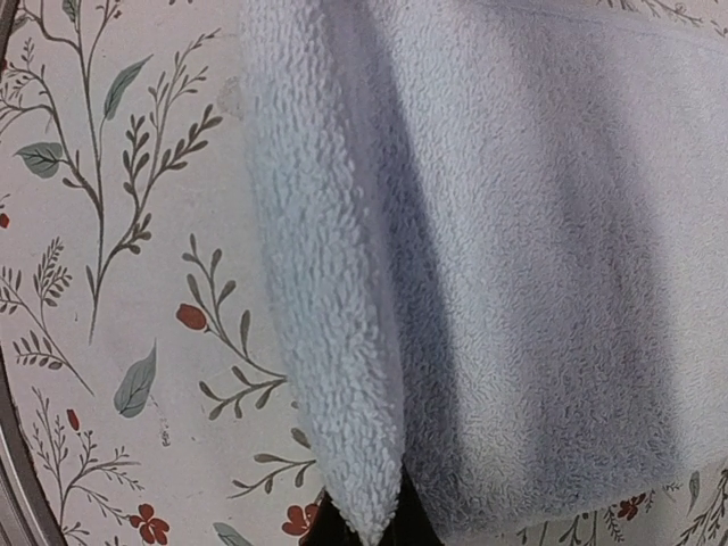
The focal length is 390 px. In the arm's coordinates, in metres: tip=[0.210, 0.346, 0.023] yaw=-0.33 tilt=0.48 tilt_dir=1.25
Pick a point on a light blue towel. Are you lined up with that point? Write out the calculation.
Light blue towel: at (491, 179)
Where the gripper would land: (371, 459)
Error right in the image ≈ 0.036 m
Error up in the image ≈ 0.078 m
Image right, in the arm's axes = (cos(yaw), sin(yaw)) = (cos(-0.33), sin(-0.33)) = (0.946, -0.324)
Image up, in the arm's axes = (-sin(yaw), cos(yaw)) = (0.324, 0.946)
Move = error right × image right + error up × image up = 0.036 × (0.946, -0.324) + 0.078 × (0.324, 0.946) = (0.059, 0.062) m
New position = tip + move = (0.210, 0.346) + (0.059, 0.062) = (0.269, 0.408) m
Length of the move = √(0.059² + 0.062²) = 0.086 m
Lined up (within 0.02 m)? 0.086 ≥ 0.02, so no
